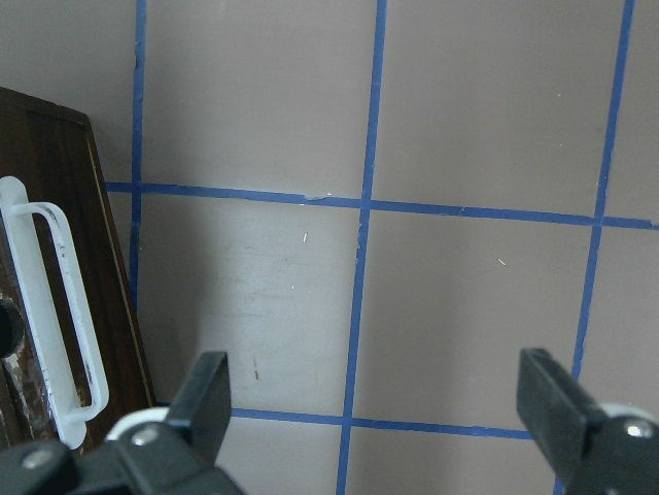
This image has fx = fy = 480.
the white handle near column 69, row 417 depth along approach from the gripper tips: 6 in
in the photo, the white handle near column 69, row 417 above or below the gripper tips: below
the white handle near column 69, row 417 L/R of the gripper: left
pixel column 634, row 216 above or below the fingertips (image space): above
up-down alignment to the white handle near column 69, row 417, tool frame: down by 5 in
